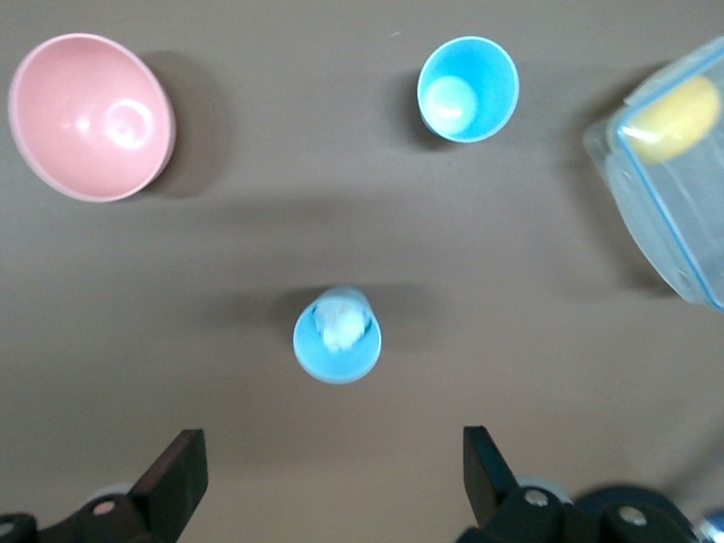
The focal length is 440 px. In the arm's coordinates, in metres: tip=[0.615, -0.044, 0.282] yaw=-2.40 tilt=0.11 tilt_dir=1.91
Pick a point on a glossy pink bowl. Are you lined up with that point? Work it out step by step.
Glossy pink bowl: at (92, 113)
Spot straight below the gripper: (362, 271)
Error right in the picture ≈ -0.249 m
Error up in the picture ≈ 0.155 m
Picture right, in the arm's axes = (cos(yaw), sin(yaw)) = (cos(-2.40), sin(-2.40)) = (-0.737, -0.675)
Picture up, in the arm's axes = (-sin(yaw), cos(yaw)) = (0.675, -0.737)
Move = error right * picture right + error up * picture up = -0.249 * (-0.737, -0.675) + 0.155 * (0.675, -0.737) = (0.288, 0.054) m
Target = tip + move = (0.615, -0.044) + (0.288, 0.054) = (0.903, 0.010) m
Length of the move = sqrt(0.288^2 + 0.054^2) = 0.293 m
Lined up (within 0.02 m)? 0.293 >= 0.02, so no
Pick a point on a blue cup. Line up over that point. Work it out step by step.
Blue cup: at (337, 336)
Spot straight below the gripper: (362, 271)
Error right in the picture ≈ -0.025 m
Error up in the picture ≈ -0.063 m
Picture right, in the arm's axes = (cos(yaw), sin(yaw)) = (cos(-2.40), sin(-2.40)) = (-0.737, -0.675)
Picture up, in the arm's axes = (-sin(yaw), cos(yaw)) = (0.675, -0.737)
Move = error right * picture right + error up * picture up = -0.025 * (-0.737, -0.675) + (-0.063) * (0.675, -0.737) = (-0.024, 0.063) m
Target = tip + move = (0.615, -0.044) + (-0.024, 0.063) = (0.591, 0.019) m
Length of the move = sqrt((-0.024)^2 + 0.063^2) = 0.067 m
Lined up before the move (within 0.02 m)? 0.067 >= 0.02, so no
